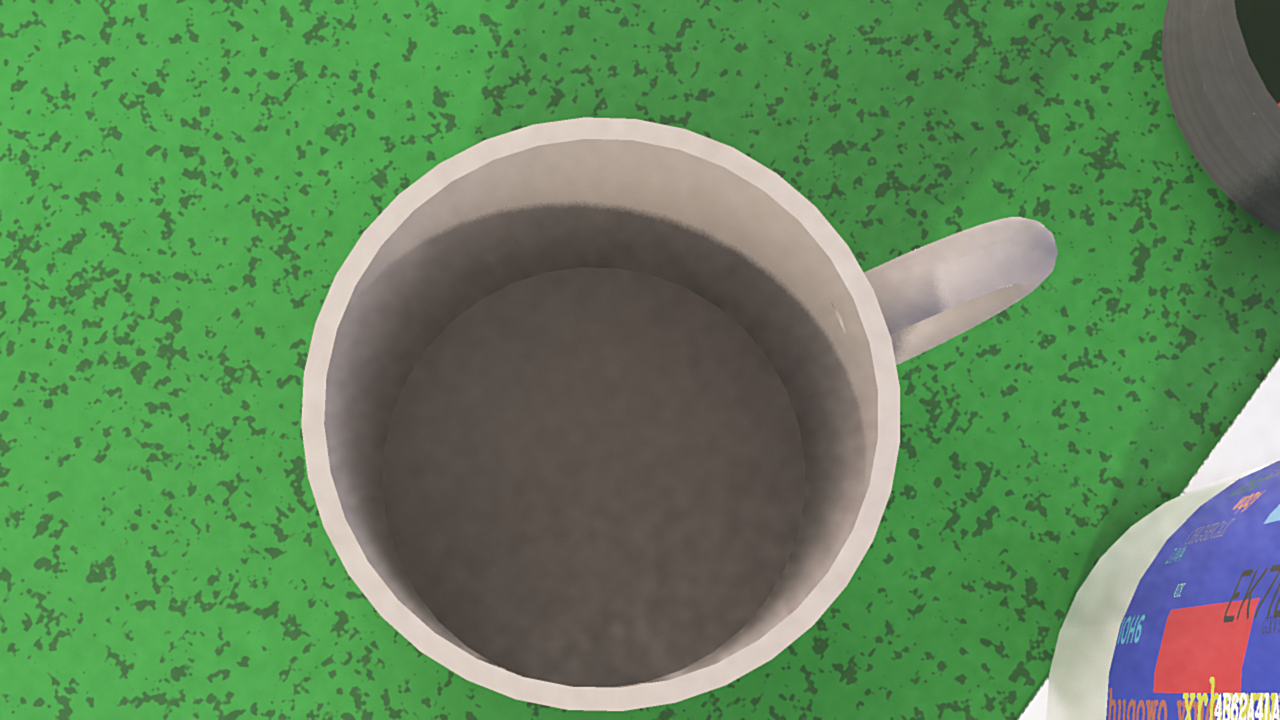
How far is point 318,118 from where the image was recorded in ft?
1.20

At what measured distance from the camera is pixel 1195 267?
1.204 feet

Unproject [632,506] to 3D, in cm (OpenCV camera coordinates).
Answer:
(-0.1, 2.6, 35.2)

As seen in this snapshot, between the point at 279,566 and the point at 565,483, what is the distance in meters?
0.05

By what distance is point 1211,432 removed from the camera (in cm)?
36.2

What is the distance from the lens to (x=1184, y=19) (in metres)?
0.36

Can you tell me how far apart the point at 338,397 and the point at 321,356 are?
0.01m

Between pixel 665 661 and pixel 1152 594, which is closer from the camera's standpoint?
pixel 1152 594

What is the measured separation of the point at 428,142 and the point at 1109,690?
153 millimetres

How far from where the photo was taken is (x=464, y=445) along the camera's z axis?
35.3 cm

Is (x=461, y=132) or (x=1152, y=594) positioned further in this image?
(x=461, y=132)

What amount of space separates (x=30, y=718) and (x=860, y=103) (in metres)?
0.18

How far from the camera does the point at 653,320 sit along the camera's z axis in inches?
14.08

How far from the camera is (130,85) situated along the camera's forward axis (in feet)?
1.20

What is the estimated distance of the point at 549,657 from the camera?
0.35 metres

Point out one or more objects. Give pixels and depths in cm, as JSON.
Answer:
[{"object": "mug", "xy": [620, 407], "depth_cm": 35.5}]

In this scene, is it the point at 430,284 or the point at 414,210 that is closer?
the point at 414,210

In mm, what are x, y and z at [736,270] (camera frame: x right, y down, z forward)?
(16, -14, 325)
